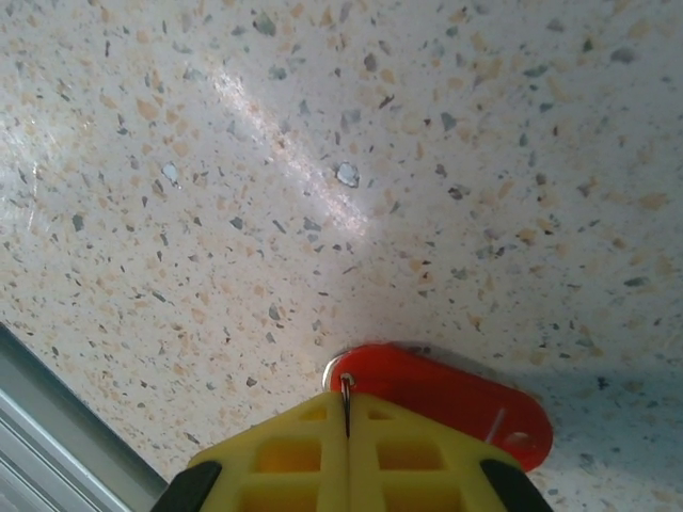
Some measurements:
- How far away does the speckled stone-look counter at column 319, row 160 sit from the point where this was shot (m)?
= 0.081
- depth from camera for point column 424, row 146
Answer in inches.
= 2.9
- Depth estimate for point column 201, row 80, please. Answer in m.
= 0.082
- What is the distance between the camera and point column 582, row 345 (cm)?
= 7.9
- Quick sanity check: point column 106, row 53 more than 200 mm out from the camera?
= no
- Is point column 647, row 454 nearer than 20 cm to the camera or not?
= yes
